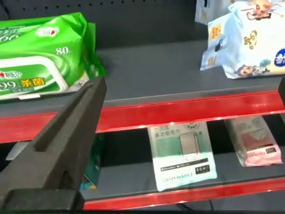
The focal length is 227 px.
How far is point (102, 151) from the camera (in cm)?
69.4
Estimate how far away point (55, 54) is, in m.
0.285
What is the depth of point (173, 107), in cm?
34.0
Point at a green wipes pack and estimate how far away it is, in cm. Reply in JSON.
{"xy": [23, 58], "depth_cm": 27.6}
